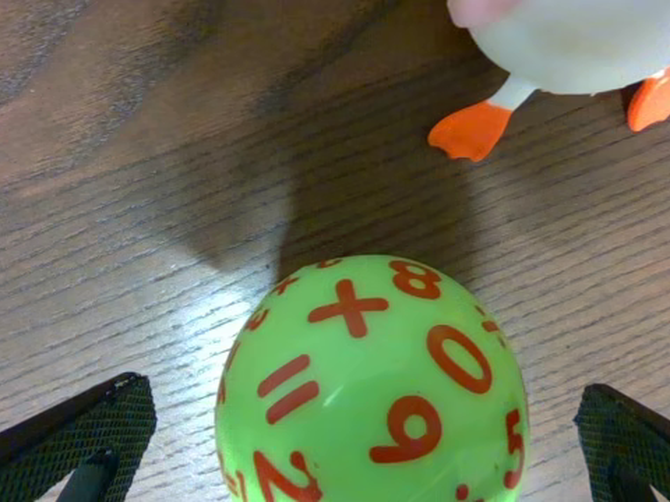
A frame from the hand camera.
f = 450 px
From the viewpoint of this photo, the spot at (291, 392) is 7.3 cm away.
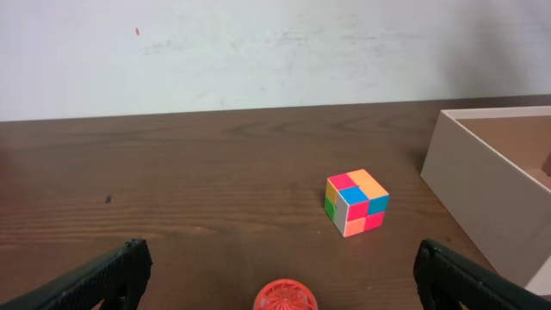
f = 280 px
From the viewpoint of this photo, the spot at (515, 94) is 64.7 cm away.
